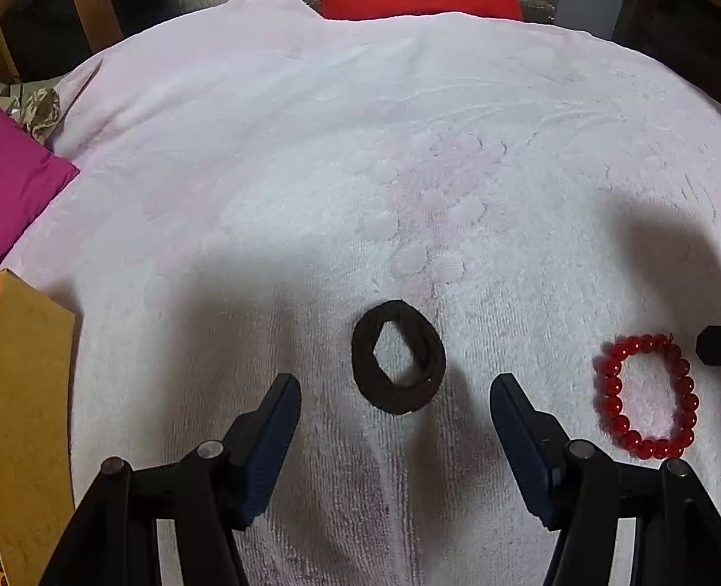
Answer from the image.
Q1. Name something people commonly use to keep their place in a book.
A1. A bookmark

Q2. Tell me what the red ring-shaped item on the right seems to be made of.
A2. It seems to be made of shiny round red beads strung together.

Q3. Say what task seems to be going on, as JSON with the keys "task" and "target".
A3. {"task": "probably picking up or having just put down an item", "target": "dark ring that looks like a hair tie"}

Q4. What's the camera depth reading for point (470, 395)? Answer in a sentence.
A4. It's roughly 136 millimetres from the lens.

Q5. Depth of point (317, 454) from the viewer? Answer in a sentence.
A5. I'd say 133 millimetres.

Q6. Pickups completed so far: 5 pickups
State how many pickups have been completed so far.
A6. 5 pickups have been completed so far.

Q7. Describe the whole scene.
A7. A two-fingered black gripper is over a pale, fuzzy cloth, with a dark ring that looks like a hair tie lying between its open fingers. A red bracelet lies to the right, and a yellowish-brown box and a bright magenta cushion-like item are at the left edge. A bit of something red shows beyond the far edge of the cloth.

